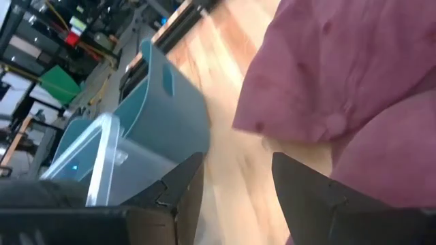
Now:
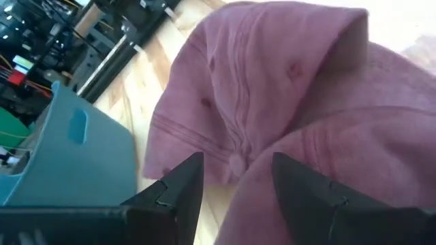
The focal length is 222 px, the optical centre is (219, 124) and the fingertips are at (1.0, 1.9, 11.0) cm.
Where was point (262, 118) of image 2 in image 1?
[382, 80]
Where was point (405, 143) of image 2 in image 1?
out of view
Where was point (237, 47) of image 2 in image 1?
[368, 10]
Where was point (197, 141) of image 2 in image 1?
[291, 101]
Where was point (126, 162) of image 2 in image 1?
[200, 118]
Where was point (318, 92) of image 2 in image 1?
out of view
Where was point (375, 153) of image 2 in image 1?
out of view
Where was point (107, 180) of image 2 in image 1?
[190, 131]
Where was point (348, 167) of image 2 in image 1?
out of view
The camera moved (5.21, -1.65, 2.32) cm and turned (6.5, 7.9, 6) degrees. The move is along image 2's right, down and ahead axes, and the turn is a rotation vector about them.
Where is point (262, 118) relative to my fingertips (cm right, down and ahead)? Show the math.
In image 1: (382, 80)
Lens distortion: small
Without the rotation = (382, 80) rotated by (-6.5, -7.9, -6) degrees = (333, 95)
Parallax in x = 333 - 262 = 71 px
Pixels from centre = 333 - 219 = 114 px
Depth = (focal length × move right - pixels from centre × move ahead) / parallax = (222 × 5.21 - 114 × 2.32) / 71 = (1156.62 - 264.48) / 71 = 892.14 / 71 = 12.6 cm
Right of the camera = (x - centre x) × depth / focal length = (262 - 219) × 12.6 / 222 = 2.4 cm
Down from the camera = (y - centre y) × depth / focal length = (118 - 124) × 12.6 / 222 = -0.3 cm
Offset = (right, down, depth) - fingertips = (2.4, -0.3, 12.6) - (1.0, 1.9, 11.0) = (1.4, -2.2, 1.6) cm
Would closing now pinch that exact spot? no
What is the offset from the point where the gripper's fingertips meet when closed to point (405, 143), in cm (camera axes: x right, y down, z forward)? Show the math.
In image 1: out of view, so can't triangulate
Depth ≈ 9.2 cm
Right of the camera = (x - centre x) × depth / focal length = (405 - 219) × 9.2 / 222 = 7.7 cm
Down from the camera = (y - centre y) × depth / focal length = (143 - 124) × 9.2 / 222 = 0.8 cm
Offset = (right, down, depth) - fingertips = (7.7, 0.8, 9.2) - (1.0, 1.9, 11.0) = (6.7, -1.1, -1.8) cm
Would closing now pinch that exact spot? no
